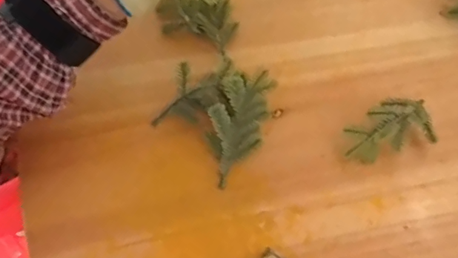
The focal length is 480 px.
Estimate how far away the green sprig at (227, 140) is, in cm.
36.3
